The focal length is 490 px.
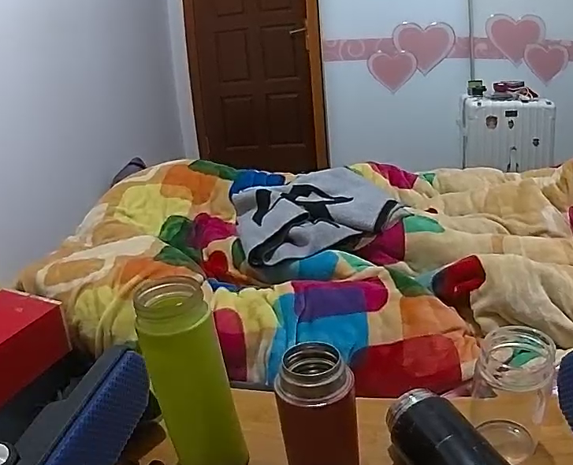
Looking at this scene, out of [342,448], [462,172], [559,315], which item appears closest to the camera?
[342,448]

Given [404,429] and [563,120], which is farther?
[563,120]

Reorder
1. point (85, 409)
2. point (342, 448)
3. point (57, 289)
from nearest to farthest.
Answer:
point (85, 409) → point (342, 448) → point (57, 289)

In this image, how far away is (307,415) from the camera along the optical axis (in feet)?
1.108

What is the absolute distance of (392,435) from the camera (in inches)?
15.34

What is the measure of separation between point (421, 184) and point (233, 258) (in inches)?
22.47

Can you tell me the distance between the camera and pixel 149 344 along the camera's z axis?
34.7 centimetres

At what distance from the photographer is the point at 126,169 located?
7.073 ft

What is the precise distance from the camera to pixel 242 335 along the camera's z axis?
2.320 feet

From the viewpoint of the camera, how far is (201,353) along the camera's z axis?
0.355 m

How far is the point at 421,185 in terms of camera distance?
4.207 feet

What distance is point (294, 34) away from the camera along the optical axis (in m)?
2.750

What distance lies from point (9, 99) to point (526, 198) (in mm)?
1770

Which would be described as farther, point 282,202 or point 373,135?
point 373,135

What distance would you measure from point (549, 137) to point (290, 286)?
144.0 cm

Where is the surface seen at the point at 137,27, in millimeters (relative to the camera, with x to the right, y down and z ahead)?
(-866, -1135, 2487)

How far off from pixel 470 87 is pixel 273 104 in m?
1.386

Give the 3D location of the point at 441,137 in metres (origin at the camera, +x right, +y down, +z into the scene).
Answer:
(0.742, -0.458, 2.233)

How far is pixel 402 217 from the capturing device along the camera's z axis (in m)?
0.961

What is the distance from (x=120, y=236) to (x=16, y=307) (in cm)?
34.7

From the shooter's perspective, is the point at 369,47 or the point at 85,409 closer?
the point at 85,409

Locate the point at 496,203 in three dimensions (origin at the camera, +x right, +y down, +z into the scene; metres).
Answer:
(0.498, -0.067, 1.086)

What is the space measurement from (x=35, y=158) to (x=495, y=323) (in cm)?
177.0
